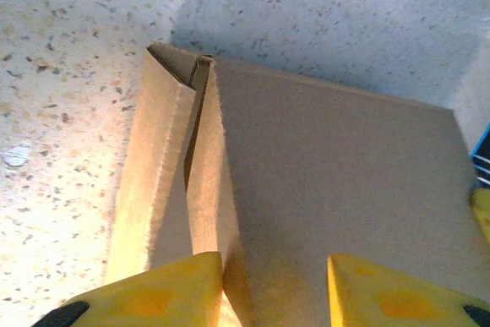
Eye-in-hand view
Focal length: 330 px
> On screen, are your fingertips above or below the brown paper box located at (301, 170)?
In the image, the fingertips are below the brown paper box located at (301, 170).
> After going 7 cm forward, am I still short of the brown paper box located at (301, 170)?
no
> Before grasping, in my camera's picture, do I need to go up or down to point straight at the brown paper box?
Seen from the hand camera, aiming at the brown paper box calls for a shift up.
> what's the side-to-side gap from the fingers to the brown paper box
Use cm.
The left-right offset of the brown paper box with respect to the end effector is 0.9 cm to the right.
